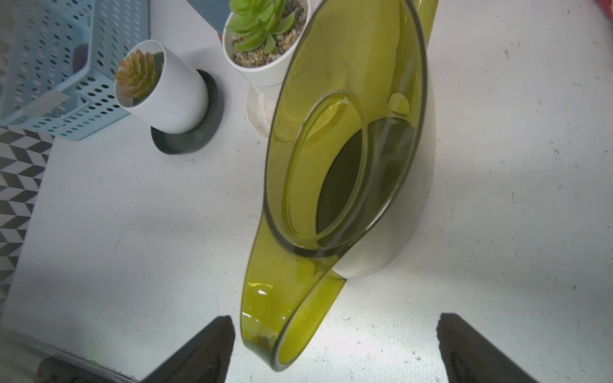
Need the closer of the brownish succulent at (137, 76) and the green succulent at (256, 23) to the camera.
Answer: the green succulent
Quick one: depth of the small white pot at (173, 108), in cm?
Answer: approximately 28.7cm
How wide is the brownish succulent at (137, 76) where the fingers would close on it, in cm?
Answer: approximately 5.3cm
